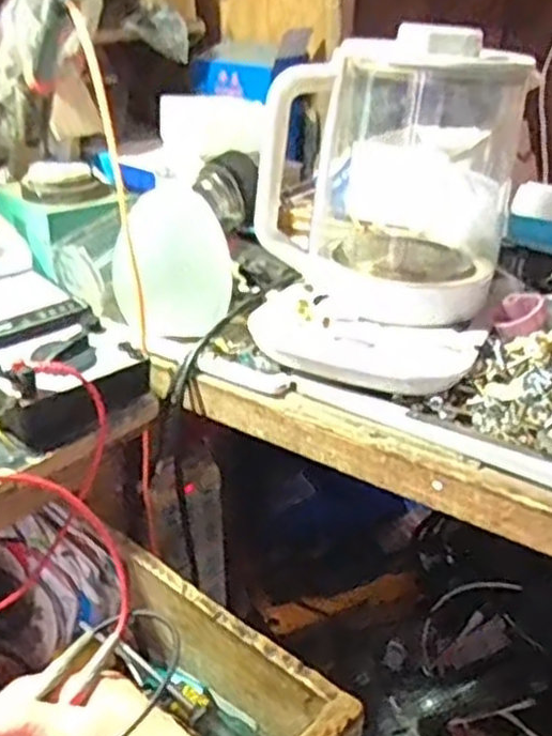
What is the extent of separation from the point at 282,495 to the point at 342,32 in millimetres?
605

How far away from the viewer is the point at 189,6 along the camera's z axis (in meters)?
1.094

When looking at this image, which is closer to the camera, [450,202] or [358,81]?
[358,81]

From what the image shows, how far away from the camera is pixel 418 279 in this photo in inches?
24.73

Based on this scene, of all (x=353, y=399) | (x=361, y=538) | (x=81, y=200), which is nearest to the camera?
(x=353, y=399)

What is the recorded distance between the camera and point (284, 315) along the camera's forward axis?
628 millimetres

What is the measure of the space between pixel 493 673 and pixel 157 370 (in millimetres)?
427

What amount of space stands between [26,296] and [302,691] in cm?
36.0

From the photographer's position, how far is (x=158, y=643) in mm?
584

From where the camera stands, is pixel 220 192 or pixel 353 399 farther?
pixel 220 192

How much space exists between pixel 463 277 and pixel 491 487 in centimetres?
19.9

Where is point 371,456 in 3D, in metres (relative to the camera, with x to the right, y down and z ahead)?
(0.065, 0.060, 0.548)

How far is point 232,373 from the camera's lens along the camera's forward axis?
0.614 m

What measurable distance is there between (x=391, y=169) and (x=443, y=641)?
0.484 m

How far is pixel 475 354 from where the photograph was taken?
0.595 metres

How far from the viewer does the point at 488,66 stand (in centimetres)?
58.6

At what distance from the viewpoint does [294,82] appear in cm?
60.4

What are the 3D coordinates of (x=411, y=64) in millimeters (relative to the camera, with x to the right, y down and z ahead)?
(92, -207, 580)

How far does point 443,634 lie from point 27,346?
0.541 metres

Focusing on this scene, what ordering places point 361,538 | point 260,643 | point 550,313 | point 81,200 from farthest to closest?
point 361,538 > point 81,200 > point 550,313 > point 260,643

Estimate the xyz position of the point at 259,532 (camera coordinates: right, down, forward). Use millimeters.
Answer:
(-19, 191, 924)

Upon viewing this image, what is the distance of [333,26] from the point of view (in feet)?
3.553

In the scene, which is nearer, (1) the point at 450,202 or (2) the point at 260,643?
(2) the point at 260,643
